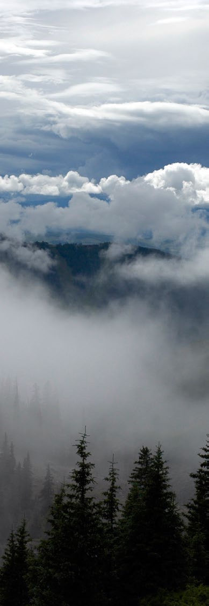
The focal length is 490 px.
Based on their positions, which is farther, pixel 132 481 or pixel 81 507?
pixel 132 481

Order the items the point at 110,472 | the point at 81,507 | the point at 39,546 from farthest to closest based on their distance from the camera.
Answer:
the point at 110,472
the point at 39,546
the point at 81,507

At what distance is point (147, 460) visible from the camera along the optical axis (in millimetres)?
65875

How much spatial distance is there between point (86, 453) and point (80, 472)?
1.83 meters

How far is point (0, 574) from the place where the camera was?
57.9 meters

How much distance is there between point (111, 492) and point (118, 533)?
905cm

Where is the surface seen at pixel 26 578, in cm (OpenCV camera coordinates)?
(-788, 2778, 4934)

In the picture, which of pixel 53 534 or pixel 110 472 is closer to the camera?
pixel 53 534

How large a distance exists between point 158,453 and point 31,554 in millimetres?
35927

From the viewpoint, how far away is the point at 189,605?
3078 cm

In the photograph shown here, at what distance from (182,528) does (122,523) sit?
7688mm

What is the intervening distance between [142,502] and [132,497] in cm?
1095

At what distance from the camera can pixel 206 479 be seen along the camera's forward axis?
55781 millimetres

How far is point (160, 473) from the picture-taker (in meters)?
37.6

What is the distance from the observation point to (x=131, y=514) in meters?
40.7

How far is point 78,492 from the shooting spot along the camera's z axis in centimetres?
3591

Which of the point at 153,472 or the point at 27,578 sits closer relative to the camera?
the point at 153,472

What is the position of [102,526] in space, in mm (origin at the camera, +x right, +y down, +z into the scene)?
(-157, 16392, 35969)

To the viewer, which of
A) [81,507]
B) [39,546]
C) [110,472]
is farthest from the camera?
[110,472]

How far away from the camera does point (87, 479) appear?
3591 cm

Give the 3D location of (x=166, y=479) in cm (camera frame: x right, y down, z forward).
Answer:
(467, 1339, 3712)

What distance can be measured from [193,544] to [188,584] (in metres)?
7.50

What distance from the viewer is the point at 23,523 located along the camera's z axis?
60250mm
